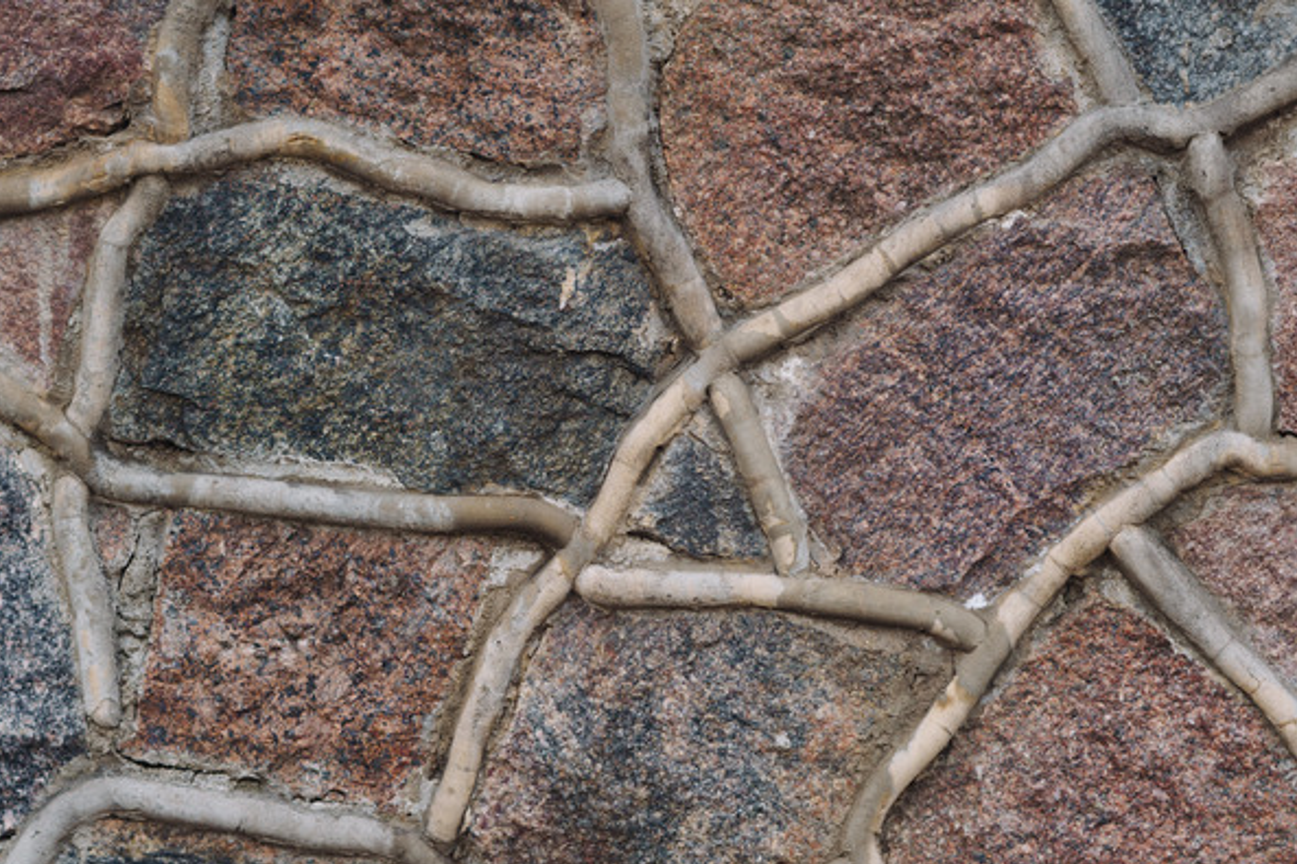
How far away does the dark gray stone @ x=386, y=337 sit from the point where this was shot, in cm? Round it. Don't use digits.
one hundred twenty-six centimetres

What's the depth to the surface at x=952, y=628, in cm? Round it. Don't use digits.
one hundred twenty-three centimetres

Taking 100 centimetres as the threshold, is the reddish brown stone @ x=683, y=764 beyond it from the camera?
yes

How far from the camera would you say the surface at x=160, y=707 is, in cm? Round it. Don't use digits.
one hundred twenty-five centimetres

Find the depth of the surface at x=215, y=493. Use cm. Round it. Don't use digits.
one hundred twenty-five centimetres

